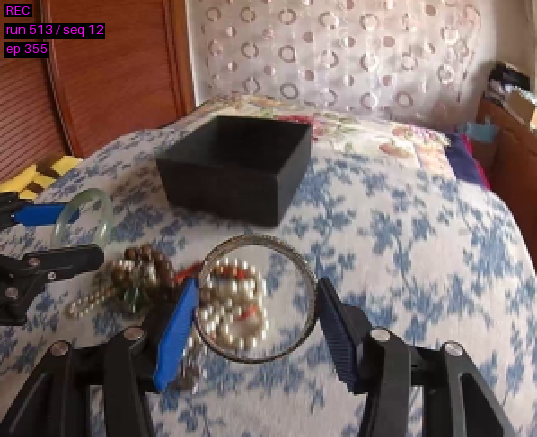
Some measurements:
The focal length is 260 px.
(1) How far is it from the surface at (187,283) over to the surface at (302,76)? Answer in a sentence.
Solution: I get 84.7 in.
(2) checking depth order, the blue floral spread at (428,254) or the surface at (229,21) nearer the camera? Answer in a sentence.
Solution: The blue floral spread at (428,254) is closer.
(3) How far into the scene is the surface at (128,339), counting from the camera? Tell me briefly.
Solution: 2.7 in from the camera.
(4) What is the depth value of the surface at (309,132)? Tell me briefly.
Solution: 11.0 in from the camera.
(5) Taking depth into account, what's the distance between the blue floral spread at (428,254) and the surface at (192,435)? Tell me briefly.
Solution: Estimated: 9.2 in.
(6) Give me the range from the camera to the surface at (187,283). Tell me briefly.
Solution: Approximately 4.4 in.
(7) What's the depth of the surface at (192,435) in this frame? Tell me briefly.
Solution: 4.3 in or so.
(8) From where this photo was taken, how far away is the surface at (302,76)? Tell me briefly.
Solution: Around 74.4 in.
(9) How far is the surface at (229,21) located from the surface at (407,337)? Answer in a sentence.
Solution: The distance is about 93.0 in.
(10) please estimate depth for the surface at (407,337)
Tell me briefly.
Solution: Maybe 6.0 in.
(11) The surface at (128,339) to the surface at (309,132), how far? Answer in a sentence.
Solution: That's roughly 10.4 in.
